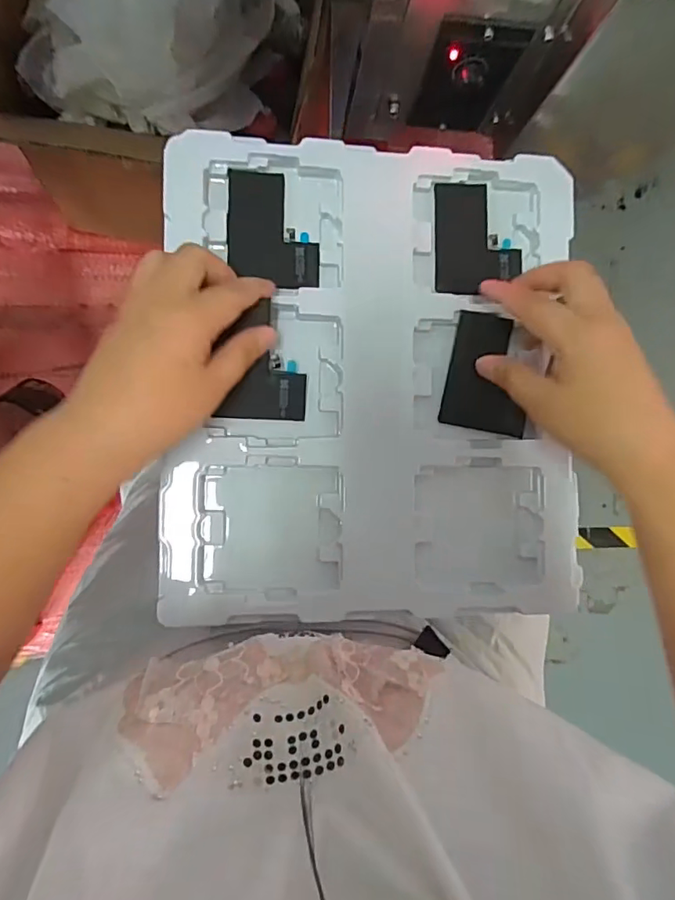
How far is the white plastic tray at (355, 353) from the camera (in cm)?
34.6
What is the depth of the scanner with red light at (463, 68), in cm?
36.4
